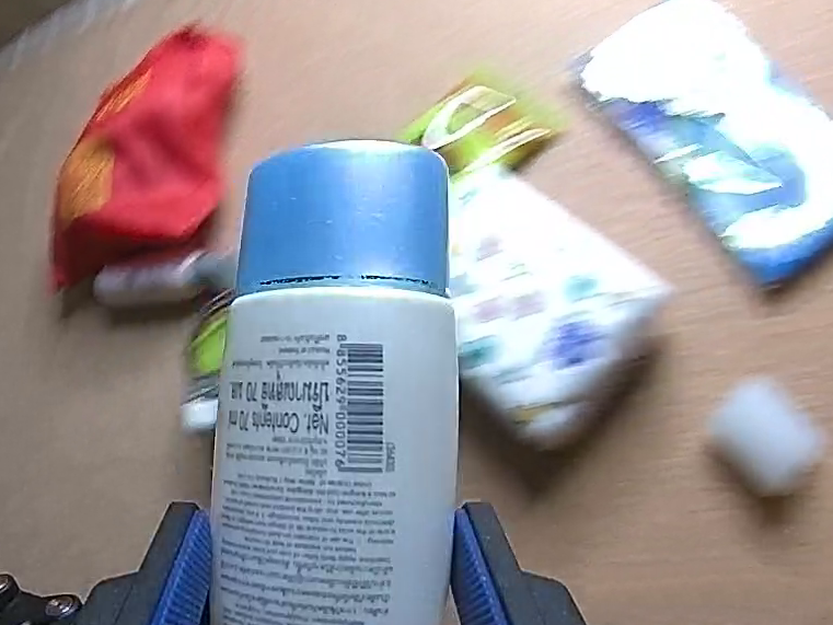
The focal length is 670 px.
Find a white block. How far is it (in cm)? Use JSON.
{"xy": [767, 437], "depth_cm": 15.4}
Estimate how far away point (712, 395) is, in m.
0.177
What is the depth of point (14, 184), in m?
0.402
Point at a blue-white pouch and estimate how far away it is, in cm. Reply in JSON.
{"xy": [729, 136], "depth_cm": 19.1}
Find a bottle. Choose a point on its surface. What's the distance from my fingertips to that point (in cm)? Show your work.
Where the fingertips would meet: at (333, 528), depth ≈ 12.9 cm
Bottle: at (340, 398), depth ≈ 10.8 cm
Ahead = object depth − fingertip depth = 10.8 − 12.9 = -2.1 cm
Right of the fingertips ≈ 0.1 cm
Down from the fingertips ≈ -2.8 cm
Straight-line distance = √(ahead² + right² + down²) = √((-2.1)² + 0.1² + (-2.8)²) = 3.5 cm
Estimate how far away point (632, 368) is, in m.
0.192
